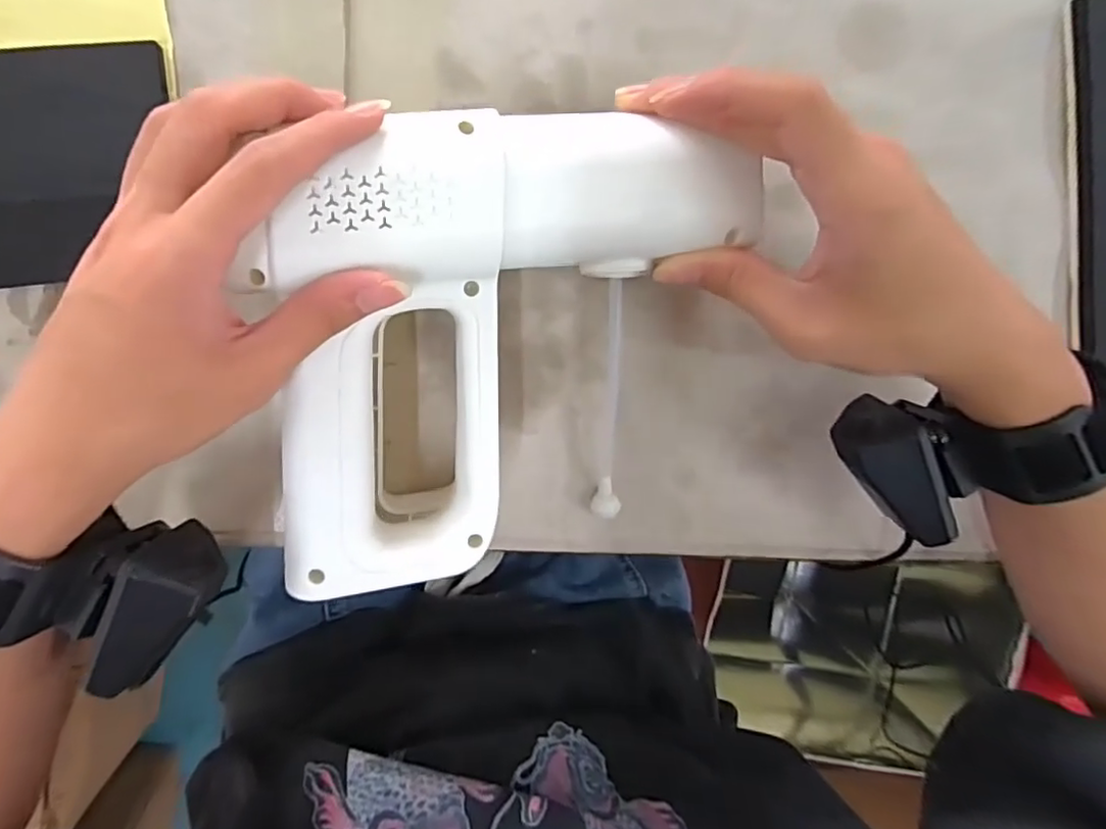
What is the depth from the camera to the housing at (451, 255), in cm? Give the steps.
Edges: (694, 132), (297, 597)
Physical span across the view ≈ 25.0 cm
Span in pixels = √((694 - 297)² + (597 - 132)²) = 611 px
Focal length ≈ 620 px
Depth = focal length · physical span / span in pixels = 620 · 25.0 / 611 = 25.4 cm
